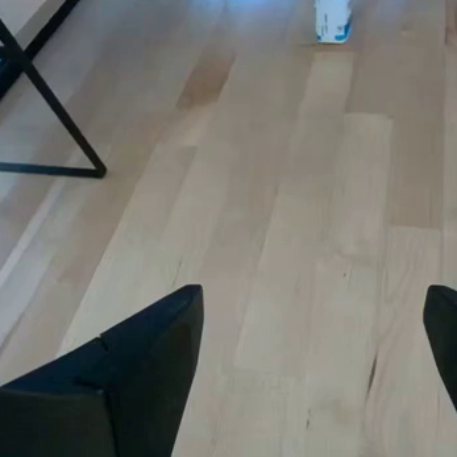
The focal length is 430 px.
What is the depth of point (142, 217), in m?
0.393
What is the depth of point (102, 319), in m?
0.341
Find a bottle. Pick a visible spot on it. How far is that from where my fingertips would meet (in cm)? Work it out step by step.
Where the fingertips would meet: at (313, 311), depth: about 11.0 cm
Bottle: at (339, 16), depth: about 46.5 cm
Forward = object depth - fingertip depth = 46.5 - 11.0 = 35.5 cm
Right of the fingertips: about 6.2 cm
Down from the fingertips: about -26.1 cm
Straight-line distance = sqrt(forward^2 + right^2 + down^2) = sqrt(35.5^2 + 6.2^2 + (-26.1)^2) = 44.5 cm
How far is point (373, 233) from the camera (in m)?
0.348
